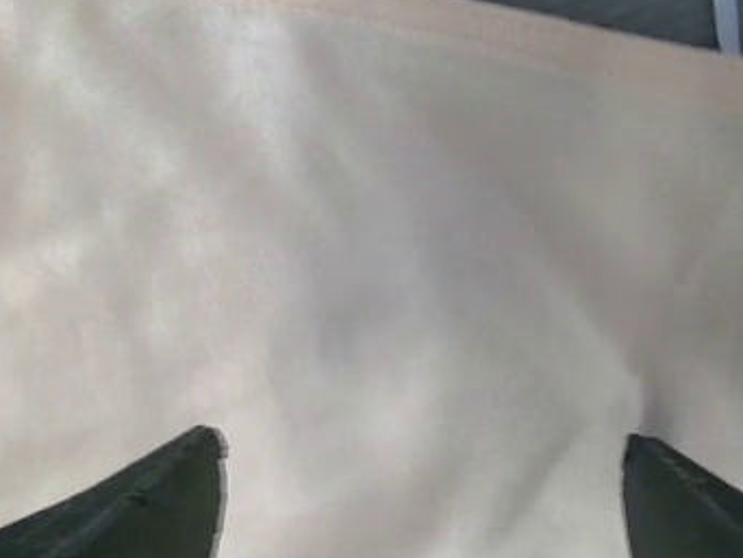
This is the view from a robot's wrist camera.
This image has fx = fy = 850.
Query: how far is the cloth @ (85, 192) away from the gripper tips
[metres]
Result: 0.088 m
